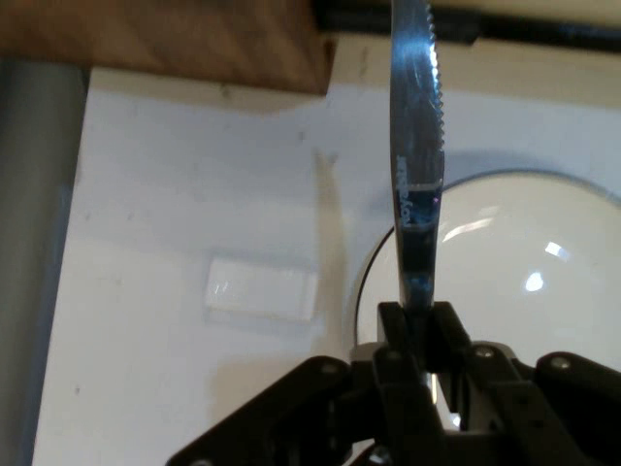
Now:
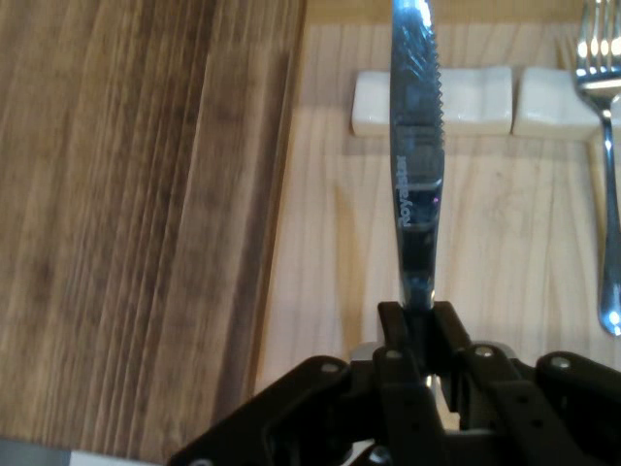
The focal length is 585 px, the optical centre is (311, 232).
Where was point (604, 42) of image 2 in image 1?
out of view
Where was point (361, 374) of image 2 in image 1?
on the gripper
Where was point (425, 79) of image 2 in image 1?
moved
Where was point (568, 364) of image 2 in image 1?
on the gripper
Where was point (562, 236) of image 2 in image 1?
out of view
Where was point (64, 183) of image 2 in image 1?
out of view
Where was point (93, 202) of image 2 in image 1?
out of view
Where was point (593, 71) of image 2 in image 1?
out of view
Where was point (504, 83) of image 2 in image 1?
out of view
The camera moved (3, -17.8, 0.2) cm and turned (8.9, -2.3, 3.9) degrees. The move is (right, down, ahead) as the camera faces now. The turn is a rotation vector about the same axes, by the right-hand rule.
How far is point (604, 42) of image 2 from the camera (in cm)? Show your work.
Match in image 1: out of view, so can't triangulate
Depth ≈ 38.4 cm
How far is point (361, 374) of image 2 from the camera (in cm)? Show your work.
Match in image 1: it moves with the camera, so can't triangulate
Depth ≈ 13.9 cm
